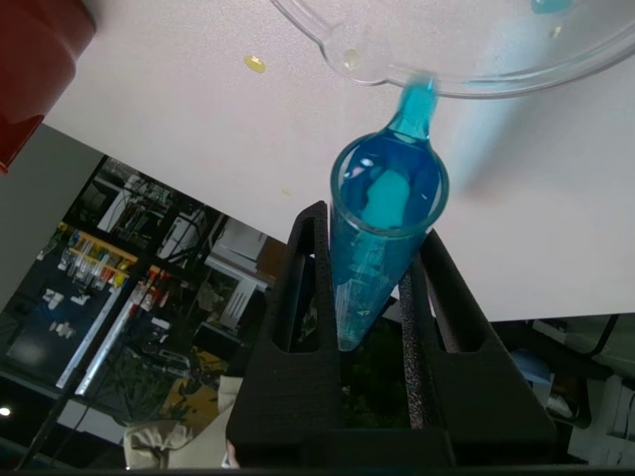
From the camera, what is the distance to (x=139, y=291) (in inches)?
83.45

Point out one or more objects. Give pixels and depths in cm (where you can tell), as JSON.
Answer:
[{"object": "yellow drop", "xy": [254, 62], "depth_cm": 20.4}, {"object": "clear beaker", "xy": [491, 78]}, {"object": "tube", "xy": [371, 263]}]

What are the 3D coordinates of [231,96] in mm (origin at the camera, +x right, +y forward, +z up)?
(-48, 242, 79)

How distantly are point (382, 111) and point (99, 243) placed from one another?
2136mm

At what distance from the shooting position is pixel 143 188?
9.102 ft

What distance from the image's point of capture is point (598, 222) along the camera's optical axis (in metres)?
0.19

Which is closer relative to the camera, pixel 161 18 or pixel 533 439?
pixel 533 439

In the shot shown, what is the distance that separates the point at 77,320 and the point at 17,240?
355.9cm

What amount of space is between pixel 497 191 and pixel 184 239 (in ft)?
7.92

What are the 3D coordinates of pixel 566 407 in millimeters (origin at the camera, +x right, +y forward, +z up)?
(1325, 2286, -900)

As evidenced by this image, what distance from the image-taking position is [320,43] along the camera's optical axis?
109 millimetres

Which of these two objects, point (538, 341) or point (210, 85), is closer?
point (210, 85)

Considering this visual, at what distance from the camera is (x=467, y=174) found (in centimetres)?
20.7

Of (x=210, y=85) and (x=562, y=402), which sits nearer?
(x=210, y=85)

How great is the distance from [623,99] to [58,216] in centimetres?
90.9

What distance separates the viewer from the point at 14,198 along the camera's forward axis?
0.68 meters

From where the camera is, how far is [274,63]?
0.20 m

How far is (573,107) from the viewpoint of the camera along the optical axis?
14.4cm
